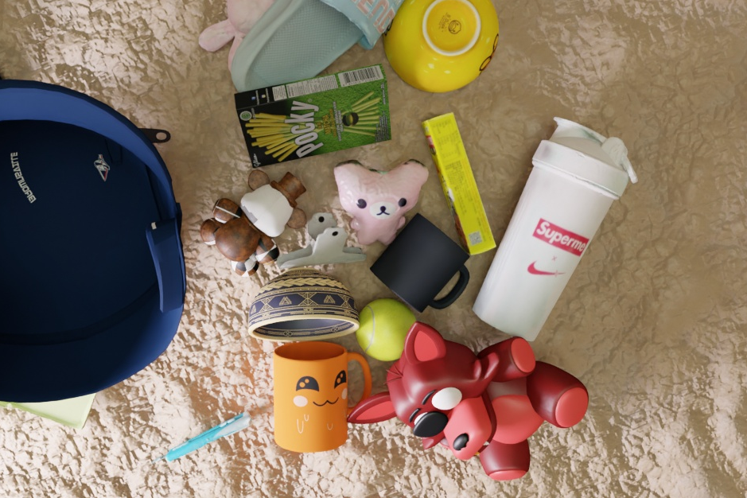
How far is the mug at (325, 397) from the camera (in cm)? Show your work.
Opposite edges: (320, 341), (320, 451)
Physical size across the line of sight ≈ 11.8 cm
Apparent size = 451 − 341 = 110 px
Focal length ≈ 730 px
Distance = focal length × physical size ÷ apparent size = 730 × 11.8 ÷ 110 = 78.3 cm
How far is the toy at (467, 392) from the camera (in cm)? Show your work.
Opposite edges: (401, 351), (580, 421)
Physical size across the line of sight ≈ 19.4 cm
Apparent size = √((580 − 401)² + (421 − 351)²) = 192 px
Distance = focal length × physical size ÷ apparent size = 730 × 19.4 ÷ 192 = 73.8 cm
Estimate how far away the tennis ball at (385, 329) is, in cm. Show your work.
Opposite edges: (396, 299), (371, 357)
Physical size across the line of sight ≈ 6.7 cm
Apparent size = √((396 − 371)² + (357 − 299)²) = 63 px
Distance = focal length × physical size ÷ apparent size = 730 × 6.7 ÷ 63 = 77.6 cm
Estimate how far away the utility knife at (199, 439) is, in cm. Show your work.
Opposite edges: (154, 461), (249, 415)
Physical size across the line of sight ≈ 11.5 cm
Apparent size = √((249 − 154)² + (461 − 415)²) = 106 px
Distance = focal length × physical size ÷ apparent size = 730 × 11.5 ÷ 106 = 79.2 cm
